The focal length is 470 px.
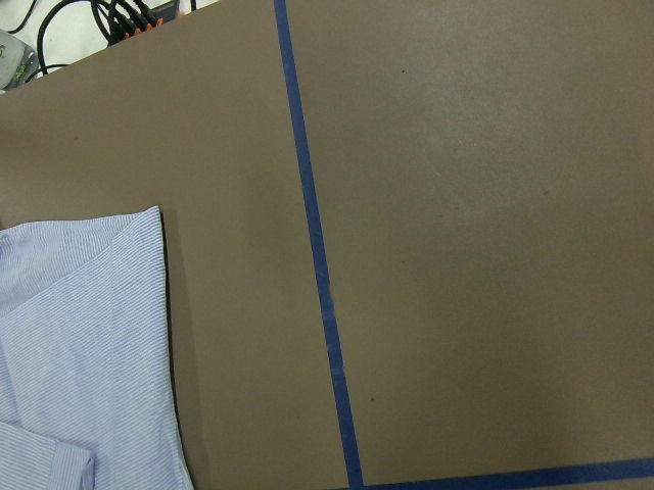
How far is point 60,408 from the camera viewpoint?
1.255ft

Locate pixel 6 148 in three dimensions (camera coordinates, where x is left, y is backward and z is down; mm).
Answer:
(317, -464, -94)

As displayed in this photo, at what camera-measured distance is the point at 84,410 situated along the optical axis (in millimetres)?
374

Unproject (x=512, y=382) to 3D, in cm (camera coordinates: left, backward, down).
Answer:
(-11.2, -28.9, 8.5)

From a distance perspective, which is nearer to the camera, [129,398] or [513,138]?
[513,138]

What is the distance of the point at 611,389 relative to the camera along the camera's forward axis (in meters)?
0.272

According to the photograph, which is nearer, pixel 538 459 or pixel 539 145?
pixel 538 459

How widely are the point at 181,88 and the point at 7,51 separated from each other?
0.348 metres

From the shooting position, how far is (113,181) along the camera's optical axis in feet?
1.358

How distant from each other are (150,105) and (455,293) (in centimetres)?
30.4

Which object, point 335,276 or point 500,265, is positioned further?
point 335,276

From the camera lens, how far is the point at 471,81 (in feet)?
1.082

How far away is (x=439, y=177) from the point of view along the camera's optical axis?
325 millimetres

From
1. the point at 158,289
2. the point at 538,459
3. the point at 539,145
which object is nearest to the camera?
the point at 538,459

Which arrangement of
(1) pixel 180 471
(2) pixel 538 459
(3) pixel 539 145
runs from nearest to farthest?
1. (2) pixel 538 459
2. (3) pixel 539 145
3. (1) pixel 180 471

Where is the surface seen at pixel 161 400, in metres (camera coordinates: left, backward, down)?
(0.121, -0.345, 0.115)

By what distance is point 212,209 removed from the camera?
377 mm

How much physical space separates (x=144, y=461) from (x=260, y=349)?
0.115 meters

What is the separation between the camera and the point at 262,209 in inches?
14.30

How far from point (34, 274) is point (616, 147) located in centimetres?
46.7

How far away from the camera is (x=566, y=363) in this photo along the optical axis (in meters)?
0.281

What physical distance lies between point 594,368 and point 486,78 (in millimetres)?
200

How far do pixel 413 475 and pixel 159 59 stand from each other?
1.285 feet
